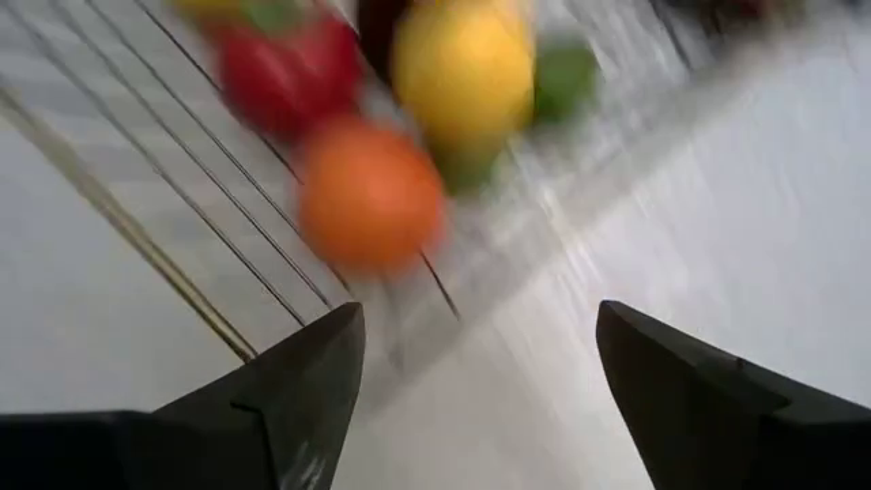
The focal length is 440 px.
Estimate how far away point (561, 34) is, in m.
0.262
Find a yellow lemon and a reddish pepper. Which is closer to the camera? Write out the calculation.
Yellow lemon: at (464, 56), depth: about 17.7 cm
Reddish pepper: at (291, 70), depth: about 19.9 cm
Depths: 17.7 < 19.9
Closer: yellow lemon
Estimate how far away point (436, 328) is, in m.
0.262
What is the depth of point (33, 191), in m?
0.259
